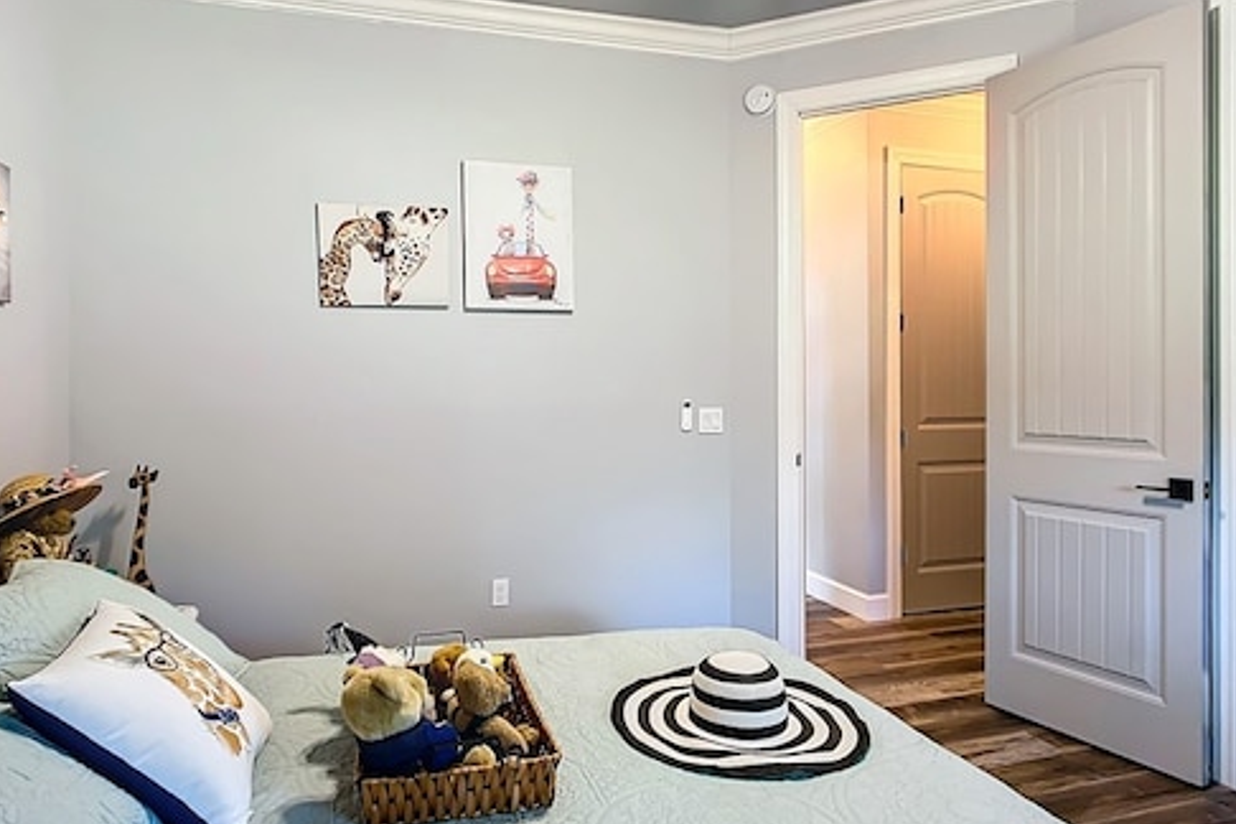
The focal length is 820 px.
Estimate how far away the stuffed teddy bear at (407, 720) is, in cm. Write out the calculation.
Edge pixels: (346, 728), (455, 728)
Real size ~ 16.0 cm
Apparent size = 455 - 346 = 109 px
Depth = focal length * real size / apparent size = 820 * 16.0 / 109 = 120.4 cm
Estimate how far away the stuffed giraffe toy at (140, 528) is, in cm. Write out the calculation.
Edge pixels: (143, 464), (140, 586)
Real size ~ 37.8 cm
Apparent size = sqrt((143 - 140)**2 + (586 - 464)**2) = 122 px
Depth = focal length * real size / apparent size = 820 * 37.8 / 122 = 254.1 cm
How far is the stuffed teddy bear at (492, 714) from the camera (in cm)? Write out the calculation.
Edge pixels: (469, 651), (505, 758)
Real size ~ 18.5 cm
Apparent size = sqrt((505 - 469)**2 + (758 - 651)**2) = 113 px
Depth = focal length * real size / apparent size = 820 * 18.5 / 113 = 134.2 cm
